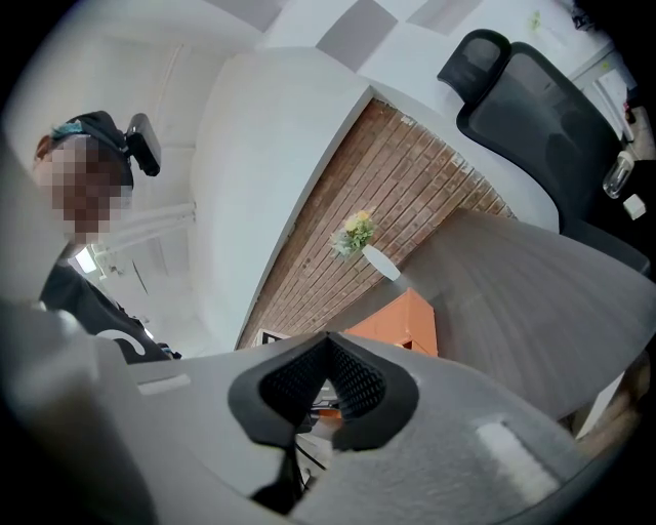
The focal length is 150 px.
is the surface at (267, 258) more distant from the lens than the surface at (379, 255)
=> yes
How far does the camera sit from the surface at (455, 197)? Round it. Answer in a sentence.
=> That's 0.58m.
What depth would a depth sensor at the camera report for the surface at (288, 144)? Round it. Answer in a sentence.
=> The camera is 0.73m from the surface at (288, 144).
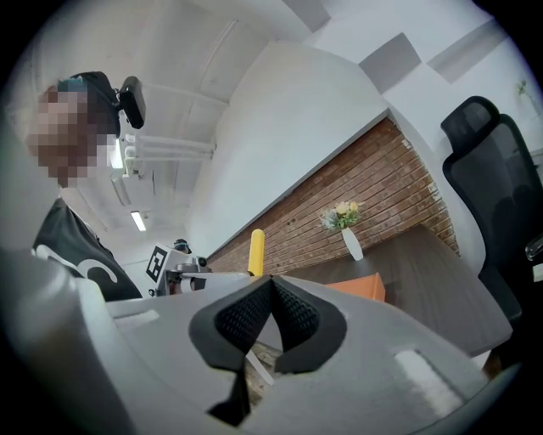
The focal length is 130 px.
is the surface at (372, 274) more distant from the lens than the surface at (270, 233)
=> no
How far does the camera sit from the surface at (212, 121)? Round it. Answer in a sentence.
=> That's 1.60m.
What depth would a depth sensor at the camera report for the surface at (269, 138)? Round it. Answer in a sentence.
=> The camera is 1.04m from the surface at (269, 138).
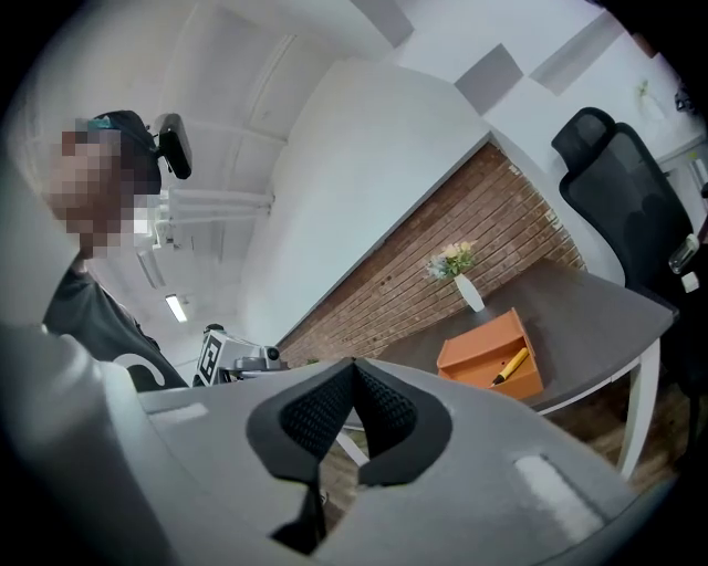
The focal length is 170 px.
is the surface at (312, 230) more distant from the lens than the surface at (245, 247)
=> no
How far does the camera sit from the surface at (502, 227)? Round it. Answer in a sentence.
=> That's 0.70m.
What depth would a depth sensor at the camera report for the surface at (340, 203)? Round it. Answer in a sentence.
=> The camera is 1.18m from the surface at (340, 203).
